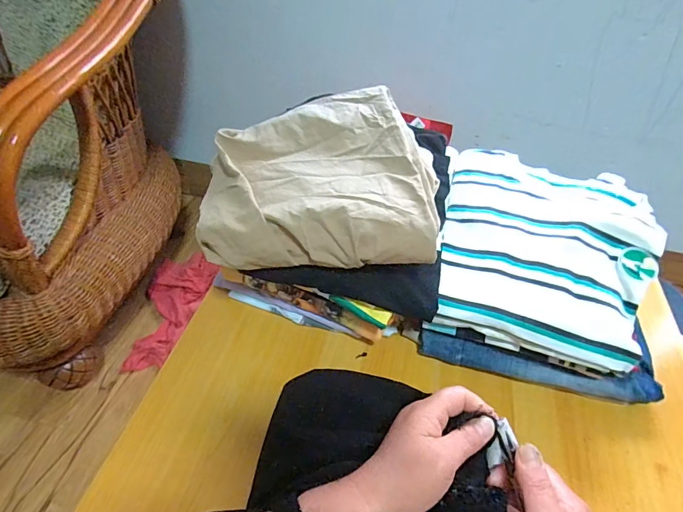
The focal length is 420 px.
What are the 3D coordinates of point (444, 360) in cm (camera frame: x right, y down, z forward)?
(11.5, 11.7, 46.9)

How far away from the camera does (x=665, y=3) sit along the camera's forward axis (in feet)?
2.728

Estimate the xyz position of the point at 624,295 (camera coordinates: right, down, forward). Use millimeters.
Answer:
(287, 40, 426)

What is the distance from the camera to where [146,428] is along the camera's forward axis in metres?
0.415

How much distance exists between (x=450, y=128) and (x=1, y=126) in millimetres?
843

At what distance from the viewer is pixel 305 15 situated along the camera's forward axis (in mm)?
1012

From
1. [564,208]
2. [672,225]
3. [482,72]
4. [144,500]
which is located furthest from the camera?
[672,225]

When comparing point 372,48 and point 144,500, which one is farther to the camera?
point 372,48

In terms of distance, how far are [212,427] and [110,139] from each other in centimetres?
70.7

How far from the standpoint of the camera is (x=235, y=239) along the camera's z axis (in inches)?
15.69

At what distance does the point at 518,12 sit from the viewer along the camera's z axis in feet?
2.962

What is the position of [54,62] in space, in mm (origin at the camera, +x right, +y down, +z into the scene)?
(-460, -310, 674)

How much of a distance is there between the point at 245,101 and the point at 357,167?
0.809 metres

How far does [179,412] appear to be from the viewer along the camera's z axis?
17.01 inches

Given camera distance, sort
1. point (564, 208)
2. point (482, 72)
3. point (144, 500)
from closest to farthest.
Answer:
point (144, 500), point (564, 208), point (482, 72)

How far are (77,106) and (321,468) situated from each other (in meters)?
0.757

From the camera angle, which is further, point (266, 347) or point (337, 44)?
point (337, 44)

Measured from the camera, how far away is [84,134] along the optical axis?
789 mm

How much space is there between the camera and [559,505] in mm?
300

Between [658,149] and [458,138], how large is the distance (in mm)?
472

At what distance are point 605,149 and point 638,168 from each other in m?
0.101

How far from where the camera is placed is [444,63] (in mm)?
1014

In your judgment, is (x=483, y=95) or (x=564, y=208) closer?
(x=564, y=208)
